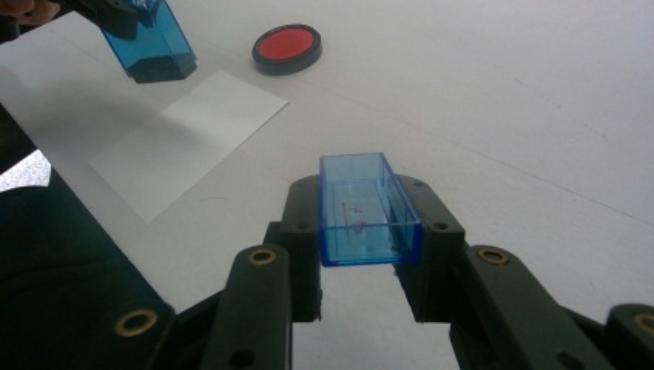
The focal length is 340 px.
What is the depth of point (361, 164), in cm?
11.9
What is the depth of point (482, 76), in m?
0.271
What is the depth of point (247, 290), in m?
0.061
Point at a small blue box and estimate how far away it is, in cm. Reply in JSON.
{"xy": [370, 228], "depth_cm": 8.0}
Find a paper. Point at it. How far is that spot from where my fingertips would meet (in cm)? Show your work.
Where the fingertips would meet: pixel (352, 204), depth ≈ 11.2 cm
Paper: pixel (159, 159), depth ≈ 27.4 cm
Ahead = object depth − fingertip depth = 27.4 − 11.2 = 16.2 cm
Right of the fingertips ≈ -14.6 cm
Down from the fingertips ≈ -2.7 cm
Straight-line distance = √(ahead² + right² + down²) = √(16.2² + (-14.6)² + (-2.7)²) = 22.0 cm
